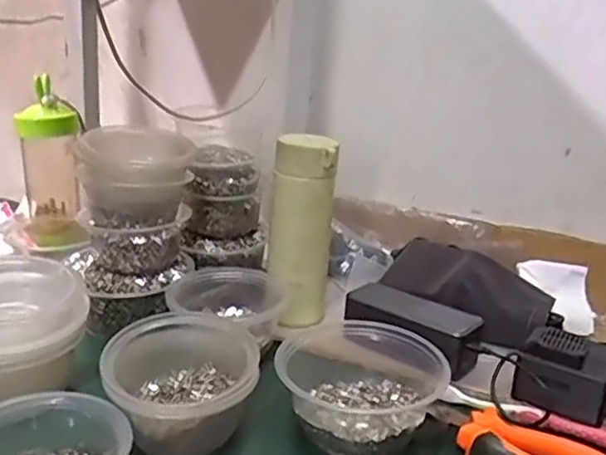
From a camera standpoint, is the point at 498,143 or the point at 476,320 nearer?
the point at 476,320

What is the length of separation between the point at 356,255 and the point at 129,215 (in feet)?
0.93

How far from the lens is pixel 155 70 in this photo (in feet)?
2.97

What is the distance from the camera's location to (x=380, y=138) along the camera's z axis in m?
0.83

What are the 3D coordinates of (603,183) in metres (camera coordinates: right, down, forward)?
(0.312, -0.046, 0.665)

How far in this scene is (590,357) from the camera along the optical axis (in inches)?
21.15

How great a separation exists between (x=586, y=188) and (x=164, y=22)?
0.58 metres

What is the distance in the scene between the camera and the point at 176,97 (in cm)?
91.5

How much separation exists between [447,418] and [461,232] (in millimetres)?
306

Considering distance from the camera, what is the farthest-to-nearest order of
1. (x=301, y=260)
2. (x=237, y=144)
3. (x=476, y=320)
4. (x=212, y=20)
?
(x=212, y=20) → (x=237, y=144) → (x=301, y=260) → (x=476, y=320)

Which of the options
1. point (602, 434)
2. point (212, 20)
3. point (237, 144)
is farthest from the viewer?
point (212, 20)

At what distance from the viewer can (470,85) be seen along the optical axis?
66.5 cm

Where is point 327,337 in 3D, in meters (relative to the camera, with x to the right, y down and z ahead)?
(0.024, 0.109, 0.637)

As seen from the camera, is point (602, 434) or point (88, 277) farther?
point (88, 277)

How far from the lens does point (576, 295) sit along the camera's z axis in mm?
681

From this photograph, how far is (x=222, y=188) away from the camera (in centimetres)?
70.0

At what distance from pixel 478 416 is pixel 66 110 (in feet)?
1.90

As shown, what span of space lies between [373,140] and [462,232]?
0.17 meters

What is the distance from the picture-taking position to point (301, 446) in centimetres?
50.4

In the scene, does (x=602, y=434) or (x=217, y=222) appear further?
(x=217, y=222)

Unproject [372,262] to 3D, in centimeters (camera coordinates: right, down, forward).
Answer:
(8.4, 4.3, 77.2)

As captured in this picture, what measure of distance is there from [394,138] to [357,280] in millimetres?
189

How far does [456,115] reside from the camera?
2.310ft
